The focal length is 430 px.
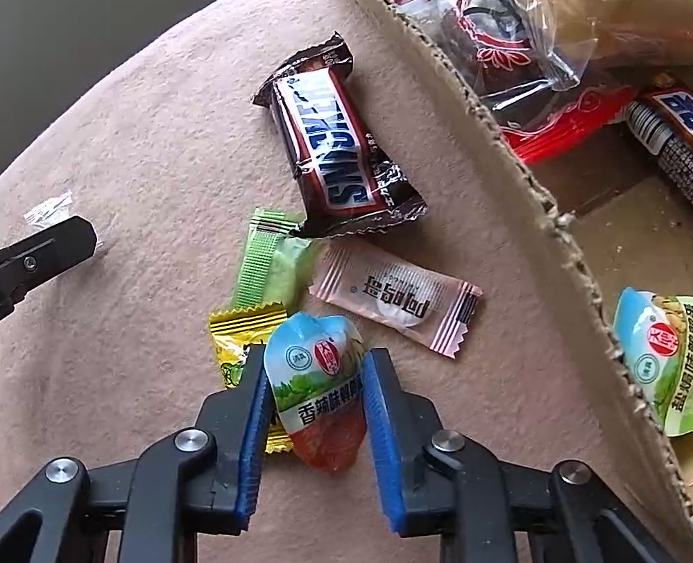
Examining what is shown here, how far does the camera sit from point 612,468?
97 millimetres

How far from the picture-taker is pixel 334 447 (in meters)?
0.110

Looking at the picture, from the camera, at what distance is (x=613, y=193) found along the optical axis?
112 mm

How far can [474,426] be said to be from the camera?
0.109 meters

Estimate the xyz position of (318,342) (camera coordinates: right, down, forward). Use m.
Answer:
(-0.007, 0.015, 0.108)

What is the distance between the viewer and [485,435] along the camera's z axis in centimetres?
10.8

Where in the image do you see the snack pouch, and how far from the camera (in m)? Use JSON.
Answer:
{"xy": [322, 410], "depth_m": 0.105}

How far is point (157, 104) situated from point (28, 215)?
0.287 feet

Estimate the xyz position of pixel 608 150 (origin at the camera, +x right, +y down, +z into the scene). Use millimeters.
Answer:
(86, -40, 115)

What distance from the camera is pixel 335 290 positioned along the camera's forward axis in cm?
12.3

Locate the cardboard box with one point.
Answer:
[519,175]

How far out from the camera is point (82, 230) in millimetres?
137

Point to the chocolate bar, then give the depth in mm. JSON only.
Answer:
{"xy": [339, 147], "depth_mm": 113}

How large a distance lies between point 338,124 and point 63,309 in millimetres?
131

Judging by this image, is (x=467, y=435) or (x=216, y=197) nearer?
(x=467, y=435)

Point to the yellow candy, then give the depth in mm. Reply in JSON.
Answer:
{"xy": [235, 341], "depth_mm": 125}

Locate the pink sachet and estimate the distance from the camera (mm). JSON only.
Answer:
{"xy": [395, 299], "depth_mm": 118}

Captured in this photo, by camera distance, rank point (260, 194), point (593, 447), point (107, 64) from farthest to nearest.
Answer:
point (107, 64) > point (260, 194) > point (593, 447)

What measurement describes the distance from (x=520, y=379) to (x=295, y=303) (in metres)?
0.068

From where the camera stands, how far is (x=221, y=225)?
0.137m

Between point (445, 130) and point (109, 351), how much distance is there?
5.50 inches

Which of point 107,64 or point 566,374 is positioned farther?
point 107,64
